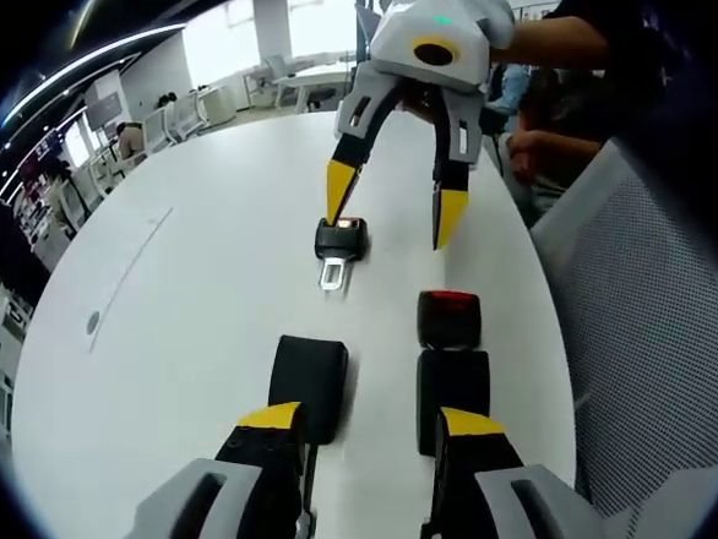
* **which nearer the point at (305, 90) or the point at (474, 256):** the point at (474, 256)
* **the point at (379, 279) camera distance:** 24.8 centimeters
* **the point at (238, 175) vs the point at (412, 267) nearer:** the point at (412, 267)
* **spatial distance the point at (305, 90) to the point at (379, 279):** 208.1 centimeters
